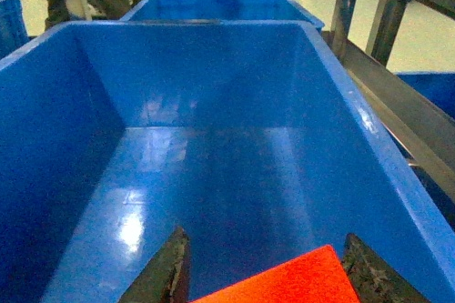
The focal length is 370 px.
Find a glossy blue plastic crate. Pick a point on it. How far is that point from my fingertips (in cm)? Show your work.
Where the fingertips would meet: pixel (266, 243), depth ≈ 10.1 cm
Glossy blue plastic crate: pixel (187, 5), depth ≈ 89.4 cm
Ahead = object depth - fingertip depth = 89.4 - 10.1 = 79.3 cm
Right of the fingertips ≈ -12.4 cm
Down from the fingertips ≈ -40.1 cm
Total distance = √(ahead² + right² + down²) = √(79.3² + (-12.4)² + (-40.1)²) = 89.7 cm
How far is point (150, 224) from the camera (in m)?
0.428
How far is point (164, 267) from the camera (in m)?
0.078
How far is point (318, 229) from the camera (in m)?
0.386
